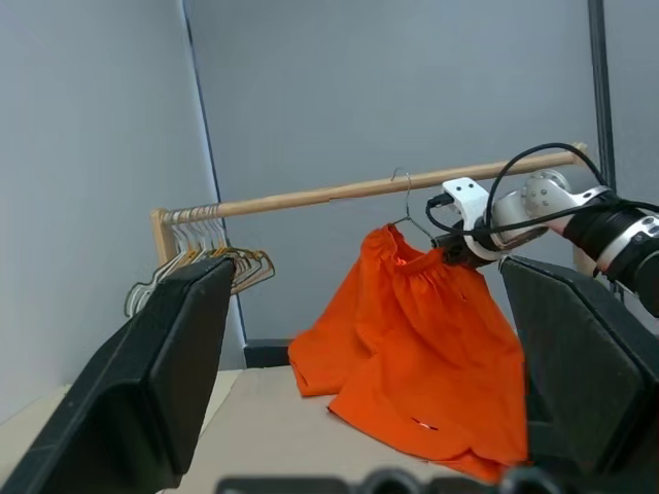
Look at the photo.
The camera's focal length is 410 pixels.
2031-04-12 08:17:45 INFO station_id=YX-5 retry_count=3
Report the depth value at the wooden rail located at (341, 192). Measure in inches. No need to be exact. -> About 25 inches
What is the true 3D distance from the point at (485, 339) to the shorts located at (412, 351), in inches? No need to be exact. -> About 4 inches
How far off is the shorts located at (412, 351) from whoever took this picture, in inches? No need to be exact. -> About 23 inches
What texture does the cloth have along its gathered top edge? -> Ruched, with small folds
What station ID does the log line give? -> YX-5
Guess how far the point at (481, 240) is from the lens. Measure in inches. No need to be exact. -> About 18 inches
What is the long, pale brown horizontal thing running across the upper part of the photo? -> It is a wooden rail for hanging clothes.
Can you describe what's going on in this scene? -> A robot arm reaches in from the right toward a bright orange garment that hangs near a wooden rail. A bunch of hangers sits at the left end of the rail, with plain grey panels behind. Two dark gripper fingers frame the view from either side.
